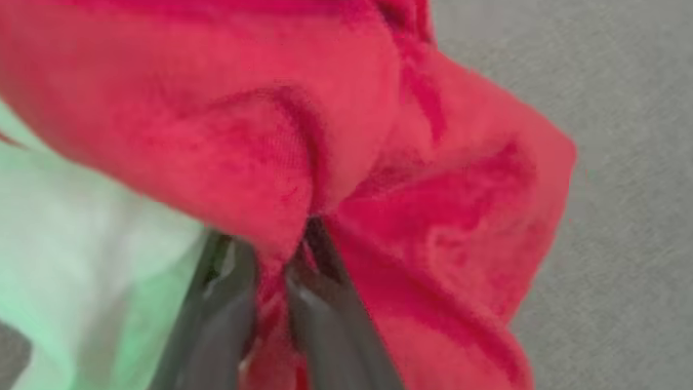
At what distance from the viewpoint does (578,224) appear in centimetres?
25.3

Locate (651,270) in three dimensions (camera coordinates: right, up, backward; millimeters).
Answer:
(141, -34, -259)

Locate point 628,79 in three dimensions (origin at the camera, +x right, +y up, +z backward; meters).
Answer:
(0.148, 0.062, -0.280)

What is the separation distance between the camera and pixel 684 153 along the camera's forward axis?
27.9 centimetres

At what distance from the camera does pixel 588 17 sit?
0.285 meters

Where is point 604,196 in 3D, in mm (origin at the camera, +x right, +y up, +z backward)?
(122, 0, -259)

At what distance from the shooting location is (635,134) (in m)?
0.273

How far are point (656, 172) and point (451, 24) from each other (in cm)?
12.5

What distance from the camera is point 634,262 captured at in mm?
257

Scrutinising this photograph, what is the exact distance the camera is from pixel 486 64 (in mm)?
260

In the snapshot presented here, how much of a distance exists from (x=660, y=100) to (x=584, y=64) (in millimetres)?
45

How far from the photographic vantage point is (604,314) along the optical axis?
0.815 feet

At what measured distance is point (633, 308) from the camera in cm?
25.3

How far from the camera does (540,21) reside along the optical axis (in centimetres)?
27.7
